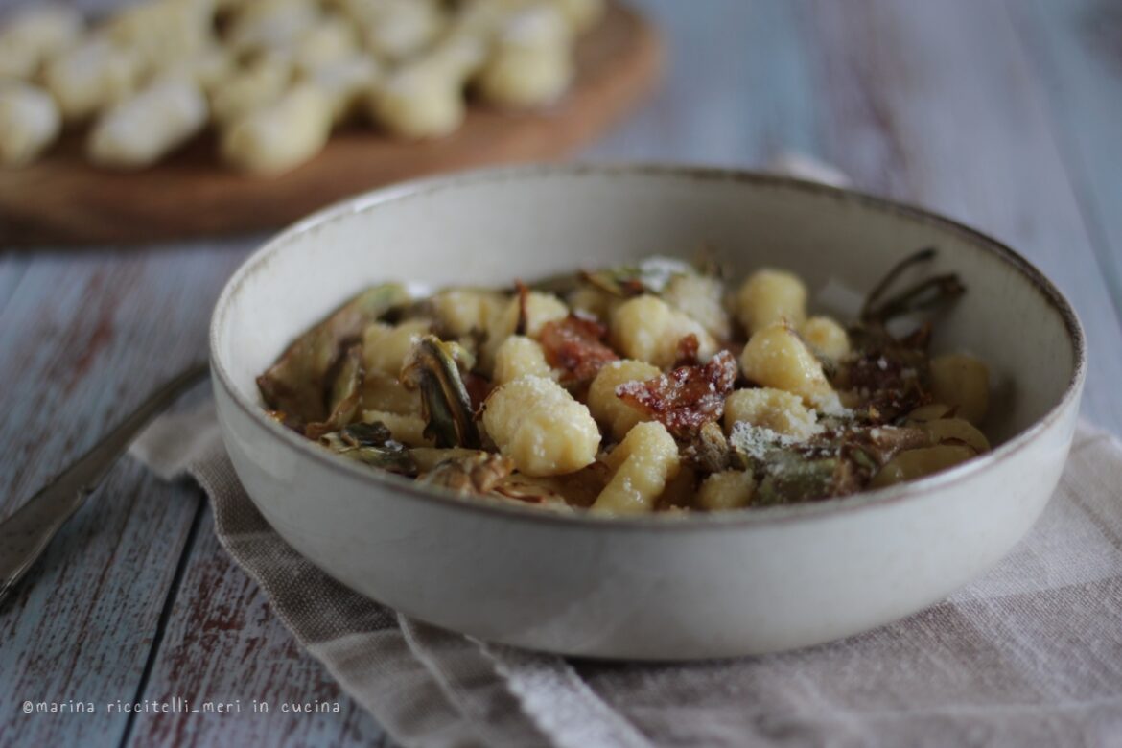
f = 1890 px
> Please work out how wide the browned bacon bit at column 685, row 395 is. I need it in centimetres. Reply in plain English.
1.6 cm
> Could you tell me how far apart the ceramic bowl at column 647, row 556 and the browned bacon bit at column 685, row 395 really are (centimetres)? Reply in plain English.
Best guess: 8.3 cm.
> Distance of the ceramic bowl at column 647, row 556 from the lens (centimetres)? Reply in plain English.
Around 37.0 cm.
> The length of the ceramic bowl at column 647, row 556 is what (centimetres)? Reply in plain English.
Probably 17.9 cm.
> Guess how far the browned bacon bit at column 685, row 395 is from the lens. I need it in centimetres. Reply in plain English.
About 44.5 cm.
